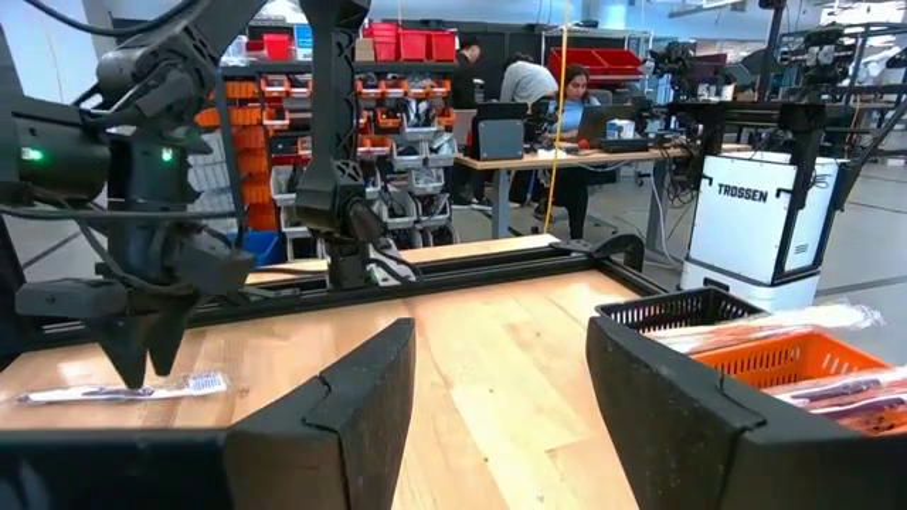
How far forward, along the gripper's axis, is the orange bin @ (798,356) from the tips of the jaws in mm? Tell me briefly.
Answer: About 244mm.
Homework: in the wrist camera image, how far above or below the gripper axis is the orange bin @ (798,356) in mm? Tell me briefly.
Answer: Looks like 165mm down.
If the gripper were to line up with the orange bin @ (798,356), would it shift left or right? Tell me briefly.
Answer: Right!
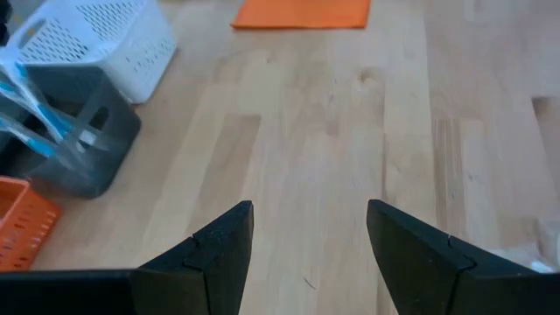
How far forward, along the gripper's axis, is the orange bin @ (30,214) from the tips of the jaws in mm? Tell me briefly.
Answer: About 158mm.
Homework: in the wrist camera image, how far above or below the gripper axis is the orange bin @ (30,214) in mm? Tell me briefly.
Answer: Looks like 98mm down.
If the gripper were to line up with the orange bin @ (30,214), would it shift left or right? Tell me briefly.
Answer: Left!
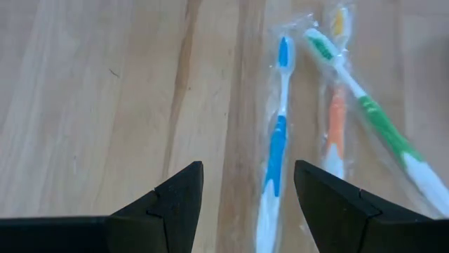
How far forward, along the gripper's axis, is the blue toothbrush @ (270,199) from the tips of the jaws in mm? Tell me briefly.
Answer: About 40mm.
Homework: in the wrist camera image, how far above or below the gripper axis is the blue toothbrush @ (270,199) in mm? Tell me briefly.
Answer: Looks like 48mm down.
If the gripper were to line up with the blue toothbrush @ (270,199), would it shift left or right? Tell me briefly.
Answer: Right!
